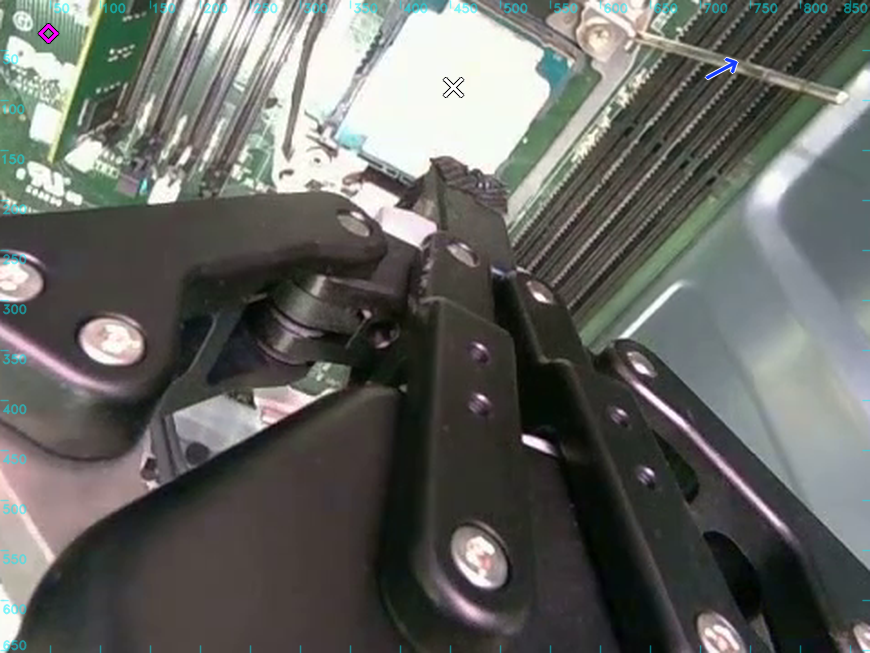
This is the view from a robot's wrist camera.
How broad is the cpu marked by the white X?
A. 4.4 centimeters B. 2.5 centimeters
A
